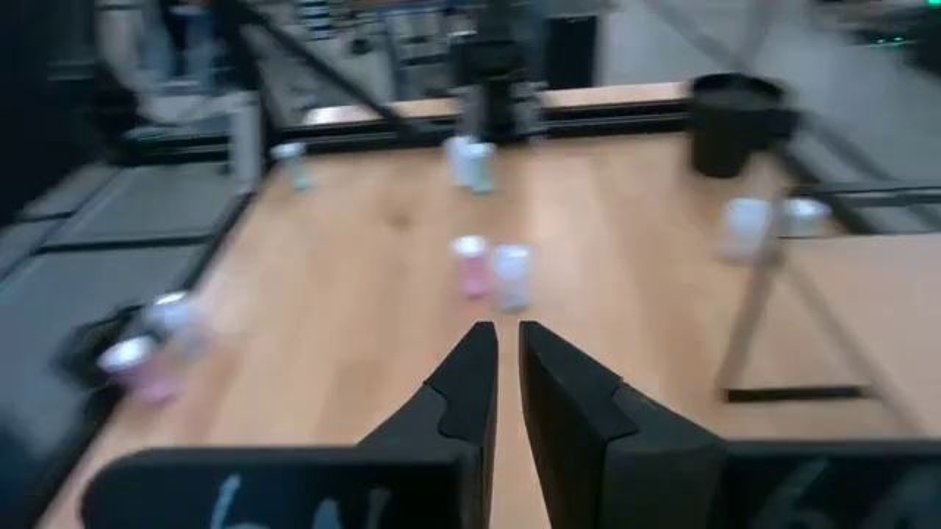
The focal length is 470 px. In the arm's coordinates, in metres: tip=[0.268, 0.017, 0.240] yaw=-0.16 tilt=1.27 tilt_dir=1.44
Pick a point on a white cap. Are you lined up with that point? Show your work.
White cap: at (128, 353)
Spot straight below the gripper: below the picture
Error right in the picture ~ -0.308 m
Error up in the picture ~ 0.179 m
Picture right, in the arm's axes = (cos(yaw), sin(yaw)) = (cos(-0.16), sin(-0.16)) = (0.987, -0.159)
Picture up, in the arm's axes = (-sin(yaw), cos(yaw)) = (0.159, 0.987)
Move = error right * picture right + error up * picture up = -0.308 * (0.987, -0.159) + 0.179 * (0.159, 0.987) = (-0.276, 0.226) m
New position = tip + move = (0.268, 0.017) + (-0.276, 0.226) = (-0.008, 0.243) m
Length of the move = sqrt((-0.276)**2 + 0.226**2) = 0.357 m
Lined up (within 0.02 m)? 0.357 >= 0.02, so no
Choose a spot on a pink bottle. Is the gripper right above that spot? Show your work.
Pink bottle: at (468, 244)
Spot straight below the gripper: below the picture
Error right in the picture ~ -0.032 m
Error up in the picture ~ 0.290 m
Picture right, in the arm's axes = (cos(yaw), sin(yaw)) = (cos(-0.16), sin(-0.16)) = (0.987, -0.159)
Picture up, in the arm's axes = (-sin(yaw), cos(yaw)) = (0.159, 0.987)
Move = error right * picture right + error up * picture up = -0.032 * (0.987, -0.159) + 0.290 * (0.159, 0.987) = (0.015, 0.291) m
New position = tip + move = (0.268, 0.017) + (0.015, 0.291) = (0.283, 0.308) m
Length of the move = sqrt(0.015**2 + 0.291**2) = 0.291 m
Lined up (within 0.02 m)? 0.291 >= 0.02, so no
